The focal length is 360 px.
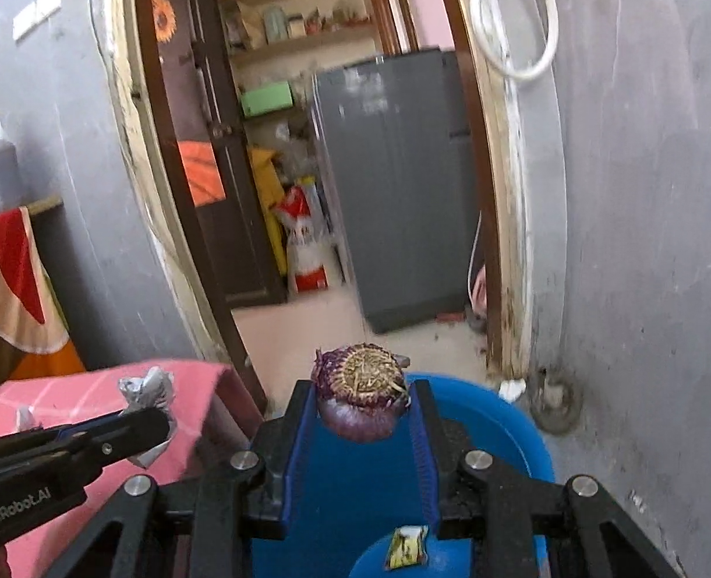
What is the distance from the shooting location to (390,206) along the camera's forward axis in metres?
1.024

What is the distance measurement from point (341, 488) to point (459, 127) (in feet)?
3.199

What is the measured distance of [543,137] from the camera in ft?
1.956

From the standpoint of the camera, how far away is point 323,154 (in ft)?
3.448

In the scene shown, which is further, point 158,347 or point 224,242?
point 224,242

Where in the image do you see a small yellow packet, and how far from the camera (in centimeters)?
(407, 548), 37.8 centimeters

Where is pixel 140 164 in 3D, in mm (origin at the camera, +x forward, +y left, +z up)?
(587, 427, 252)

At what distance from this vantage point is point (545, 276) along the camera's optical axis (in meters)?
0.719

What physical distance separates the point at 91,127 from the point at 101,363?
571mm

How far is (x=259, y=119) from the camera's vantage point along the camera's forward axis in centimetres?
153.7

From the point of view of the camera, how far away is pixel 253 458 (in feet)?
0.244

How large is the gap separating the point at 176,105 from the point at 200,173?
332 mm

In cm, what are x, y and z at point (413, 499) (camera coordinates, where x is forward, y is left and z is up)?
(39.9, -7.5, -26.9)

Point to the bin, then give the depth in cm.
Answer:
(517, 429), 24.7 cm

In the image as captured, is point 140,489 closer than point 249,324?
Yes

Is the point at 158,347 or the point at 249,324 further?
the point at 249,324

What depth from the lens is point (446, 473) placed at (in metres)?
0.072

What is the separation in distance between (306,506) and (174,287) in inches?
21.19

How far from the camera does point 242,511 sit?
6.1 cm
